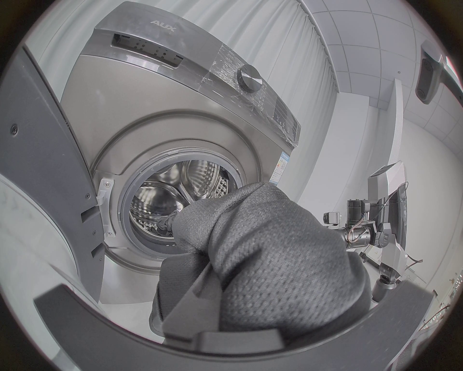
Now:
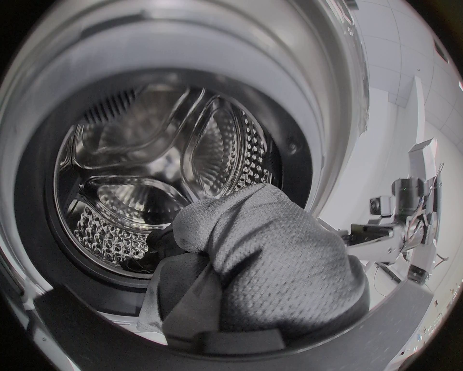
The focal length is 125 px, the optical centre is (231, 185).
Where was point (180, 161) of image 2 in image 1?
[179, 172]
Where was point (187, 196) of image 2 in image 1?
[183, 194]
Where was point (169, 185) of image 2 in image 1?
[171, 186]
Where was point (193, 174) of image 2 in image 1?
[187, 180]
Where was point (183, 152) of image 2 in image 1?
[180, 166]
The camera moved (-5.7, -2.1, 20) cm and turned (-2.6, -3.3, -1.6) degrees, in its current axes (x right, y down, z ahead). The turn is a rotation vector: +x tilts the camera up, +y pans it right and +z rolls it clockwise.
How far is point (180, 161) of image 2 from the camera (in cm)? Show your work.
In image 1: (179, 172)
Lens distortion: small
Without the rotation = (179, 172) rotated by (2.6, 3.3, 1.6) degrees = (187, 165)
Shift in x = 187 - 180 = 7 px, too small to triangulate
Depth by eye ≈ 31.4 cm
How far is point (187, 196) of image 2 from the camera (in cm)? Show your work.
In image 1: (183, 194)
Lens distortion: small
Without the rotation = (183, 194) rotated by (2.6, 3.3, 1.6) degrees = (191, 187)
Shift in y = 187 - 196 = -9 px, too small to triangulate
Depth by eye ≈ 36.5 cm
